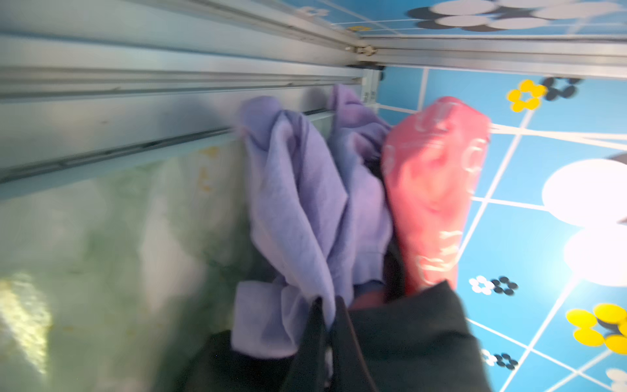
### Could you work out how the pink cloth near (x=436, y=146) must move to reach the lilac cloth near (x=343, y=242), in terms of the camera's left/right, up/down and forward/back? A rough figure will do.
0.07 metres left, 0.06 metres down, 0.03 metres back

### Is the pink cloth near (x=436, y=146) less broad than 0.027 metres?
No

